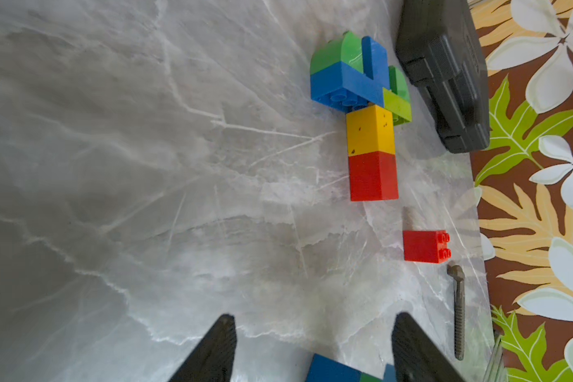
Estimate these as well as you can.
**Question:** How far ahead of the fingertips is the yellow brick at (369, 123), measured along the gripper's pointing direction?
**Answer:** 6.8 inches

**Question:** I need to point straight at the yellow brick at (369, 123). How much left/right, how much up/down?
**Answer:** right by 1.9 inches; up by 0.6 inches

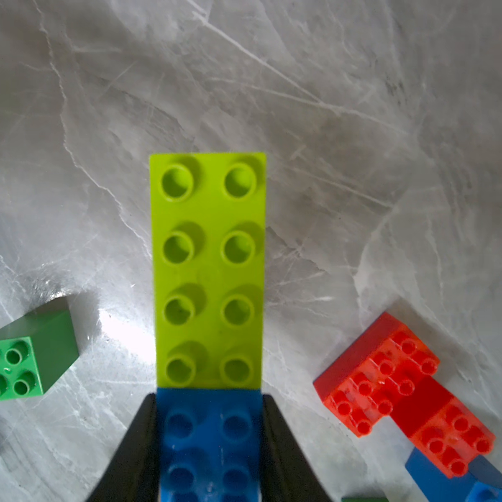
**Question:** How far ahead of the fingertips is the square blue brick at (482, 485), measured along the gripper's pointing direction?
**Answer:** 0.8 inches

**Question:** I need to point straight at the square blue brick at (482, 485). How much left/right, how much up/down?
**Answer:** right by 5.7 inches; down by 3.3 inches

